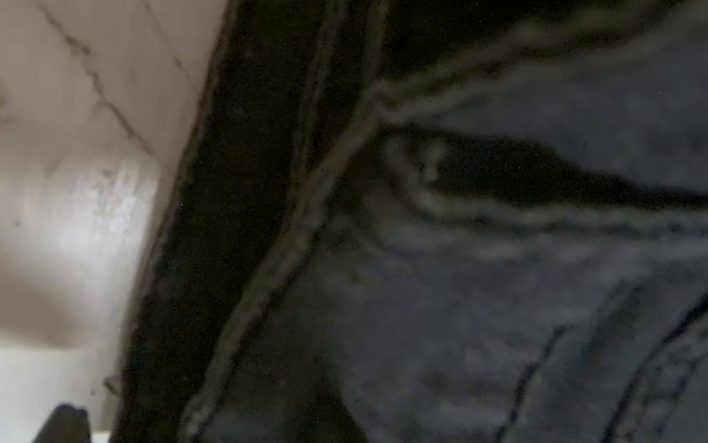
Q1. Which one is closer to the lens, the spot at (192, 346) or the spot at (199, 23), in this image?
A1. That would be the spot at (199, 23).

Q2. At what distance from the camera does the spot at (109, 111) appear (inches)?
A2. Approximately 3.0 in.

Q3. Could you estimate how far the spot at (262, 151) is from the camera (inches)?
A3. Its depth is about 3.5 in.

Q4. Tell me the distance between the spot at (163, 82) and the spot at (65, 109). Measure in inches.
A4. Estimated: 0.6 in.

